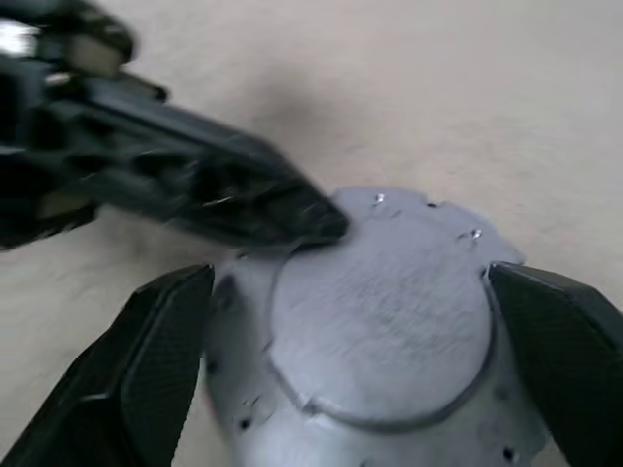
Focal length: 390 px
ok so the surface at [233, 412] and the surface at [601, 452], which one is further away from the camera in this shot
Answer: The surface at [233, 412].
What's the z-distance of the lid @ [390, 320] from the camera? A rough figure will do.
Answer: 4 inches.
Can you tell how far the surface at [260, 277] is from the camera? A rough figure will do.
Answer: 4 inches.
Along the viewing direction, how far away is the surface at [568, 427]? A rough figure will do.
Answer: 3 inches.
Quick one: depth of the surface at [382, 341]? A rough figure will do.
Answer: 3 inches.
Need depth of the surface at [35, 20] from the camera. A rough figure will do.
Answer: 4 inches.
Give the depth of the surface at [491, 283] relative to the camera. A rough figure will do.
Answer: 4 inches.
